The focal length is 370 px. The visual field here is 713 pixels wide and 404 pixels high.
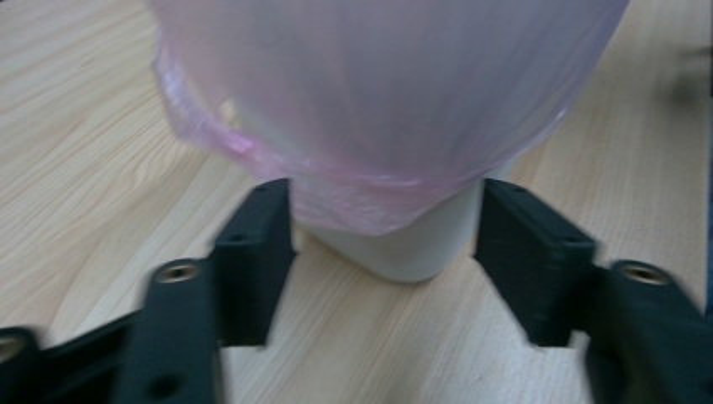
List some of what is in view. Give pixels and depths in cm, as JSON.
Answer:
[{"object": "overhanging bag skirt", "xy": [362, 180], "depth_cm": 12.1}]

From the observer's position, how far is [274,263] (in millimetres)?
84

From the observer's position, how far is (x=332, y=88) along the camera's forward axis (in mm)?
88

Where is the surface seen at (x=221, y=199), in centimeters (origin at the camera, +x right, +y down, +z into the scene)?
(-7.2, -0.1, 19.7)

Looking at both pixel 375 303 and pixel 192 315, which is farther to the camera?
pixel 375 303

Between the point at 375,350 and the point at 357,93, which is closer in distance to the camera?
the point at 357,93

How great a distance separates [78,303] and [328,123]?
0.494 ft

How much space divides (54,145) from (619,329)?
293mm

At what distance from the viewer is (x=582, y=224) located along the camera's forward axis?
0.594 feet

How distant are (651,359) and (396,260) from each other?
10.5cm

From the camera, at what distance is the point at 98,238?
18.4cm

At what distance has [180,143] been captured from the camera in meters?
0.225

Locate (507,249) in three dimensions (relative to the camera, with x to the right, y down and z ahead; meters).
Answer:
(0.037, 0.012, 0.089)

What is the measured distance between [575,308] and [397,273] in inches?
3.45

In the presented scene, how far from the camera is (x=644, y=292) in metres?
0.062

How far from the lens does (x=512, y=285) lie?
0.087 metres

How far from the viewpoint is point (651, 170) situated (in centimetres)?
20.2

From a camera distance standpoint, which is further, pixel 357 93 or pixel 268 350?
pixel 268 350
